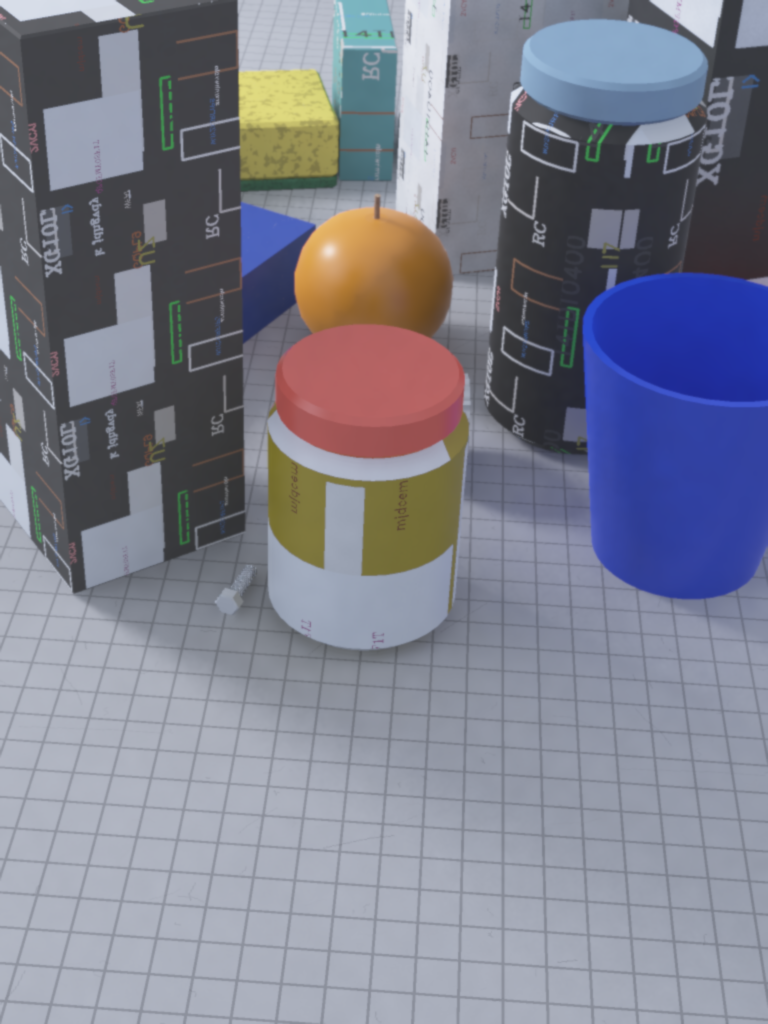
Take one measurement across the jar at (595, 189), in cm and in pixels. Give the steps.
True size ≈ 16.2 cm
Edges: (552, 450), (623, 21)
Apparent size = √((623 − 552)² + (450 − 21)²) = 435 px
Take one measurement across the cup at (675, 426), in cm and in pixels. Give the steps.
True size ≈ 11.5 cm
Edges: (675, 273), (675, 598)
Apparent size = 598 − 273 = 325 px
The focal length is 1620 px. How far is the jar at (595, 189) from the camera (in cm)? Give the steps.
Depth = focal length × true size ÷ apparent size = 1620 × 16.2 ÷ 435 = 60.3 cm
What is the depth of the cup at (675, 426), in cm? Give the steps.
Depth = focal length × true size ÷ apparent size = 1620 × 11.5 ÷ 325 = 57.3 cm
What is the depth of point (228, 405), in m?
0.555
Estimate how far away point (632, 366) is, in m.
0.586
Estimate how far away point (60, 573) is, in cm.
56.6
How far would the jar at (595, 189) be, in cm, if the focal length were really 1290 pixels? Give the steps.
Depth = focal length × true size ÷ apparent size = 1290 × 16.2 ÷ 435 = 48.0 cm
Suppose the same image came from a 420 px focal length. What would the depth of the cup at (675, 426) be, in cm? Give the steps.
Depth = focal length × true size ÷ apparent size = 420 × 11.5 ÷ 325 = 14.9 cm
